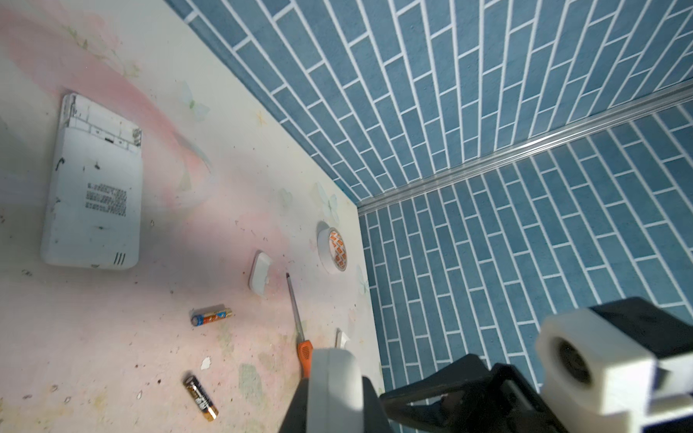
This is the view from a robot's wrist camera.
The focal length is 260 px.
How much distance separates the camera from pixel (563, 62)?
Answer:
Its depth is about 0.554 metres.
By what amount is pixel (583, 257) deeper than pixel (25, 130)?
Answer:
Estimated 0.457 metres.
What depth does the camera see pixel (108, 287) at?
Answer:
Roughly 0.189 metres.
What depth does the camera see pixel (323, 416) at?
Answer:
Its depth is about 0.062 metres.
